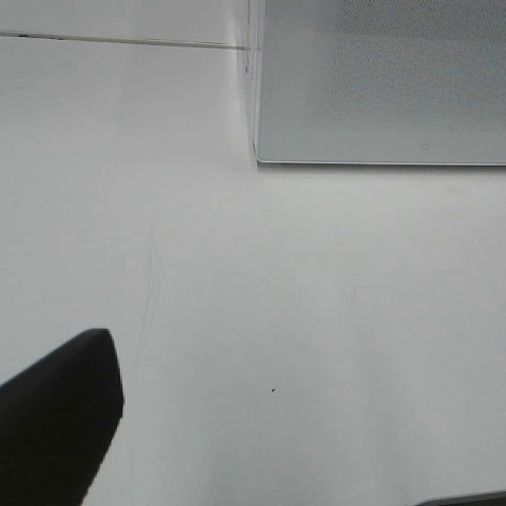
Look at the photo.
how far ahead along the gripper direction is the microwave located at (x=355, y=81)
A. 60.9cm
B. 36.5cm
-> B.
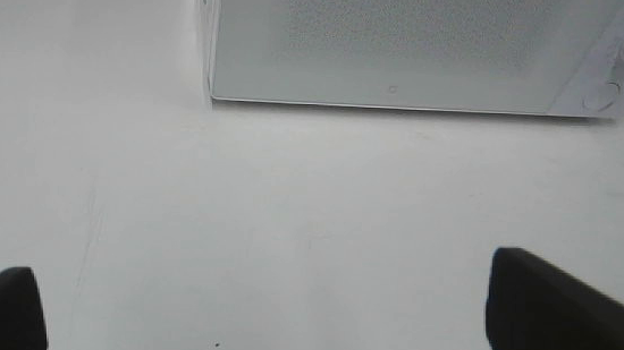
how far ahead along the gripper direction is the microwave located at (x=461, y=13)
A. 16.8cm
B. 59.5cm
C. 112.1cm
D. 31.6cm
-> D.
